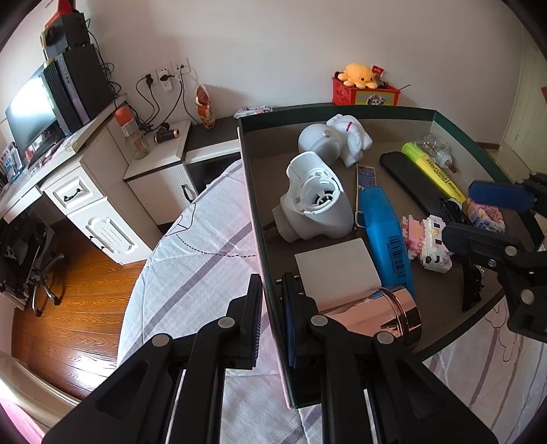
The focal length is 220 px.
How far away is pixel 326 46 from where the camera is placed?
0.82 metres

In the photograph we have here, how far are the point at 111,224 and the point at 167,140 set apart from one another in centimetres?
46.4

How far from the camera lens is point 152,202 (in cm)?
92.6

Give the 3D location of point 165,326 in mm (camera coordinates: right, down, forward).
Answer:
(-81, 79, 133)

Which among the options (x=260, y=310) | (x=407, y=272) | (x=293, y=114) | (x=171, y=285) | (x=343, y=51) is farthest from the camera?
(x=343, y=51)

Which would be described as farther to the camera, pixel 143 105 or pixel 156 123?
pixel 156 123

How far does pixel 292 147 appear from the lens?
234 millimetres

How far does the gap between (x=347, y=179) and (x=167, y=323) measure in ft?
0.68

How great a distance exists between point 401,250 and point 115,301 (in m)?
1.26

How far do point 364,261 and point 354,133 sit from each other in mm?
125

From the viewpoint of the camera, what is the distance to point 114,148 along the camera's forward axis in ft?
2.32

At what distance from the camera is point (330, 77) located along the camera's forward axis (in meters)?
0.97

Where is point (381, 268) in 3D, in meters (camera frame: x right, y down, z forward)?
(0.072, 0.030, 0.128)

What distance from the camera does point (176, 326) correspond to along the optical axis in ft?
0.44

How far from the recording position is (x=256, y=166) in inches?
8.94

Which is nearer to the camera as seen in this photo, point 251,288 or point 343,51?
point 251,288

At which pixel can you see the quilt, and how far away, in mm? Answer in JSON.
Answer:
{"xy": [205, 247], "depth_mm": 176}

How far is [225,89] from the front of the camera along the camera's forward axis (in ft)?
3.08
